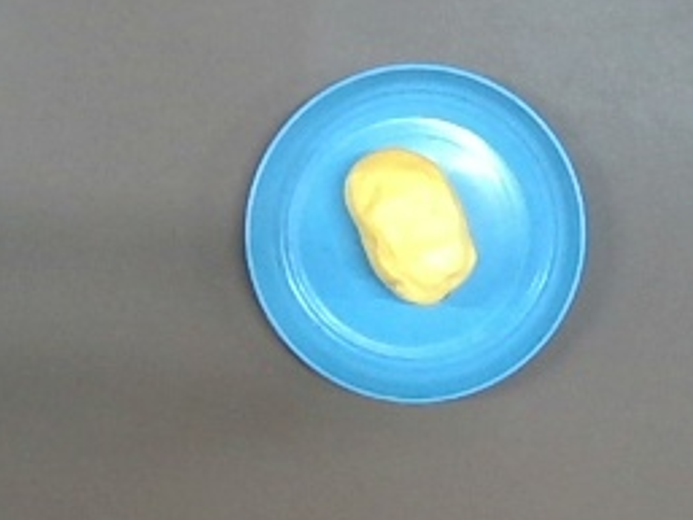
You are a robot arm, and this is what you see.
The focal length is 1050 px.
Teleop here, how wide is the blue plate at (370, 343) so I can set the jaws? 19.6 cm or so.
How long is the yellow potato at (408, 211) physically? 8.9 cm.
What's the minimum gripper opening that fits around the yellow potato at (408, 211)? Roughly 5.8 cm.
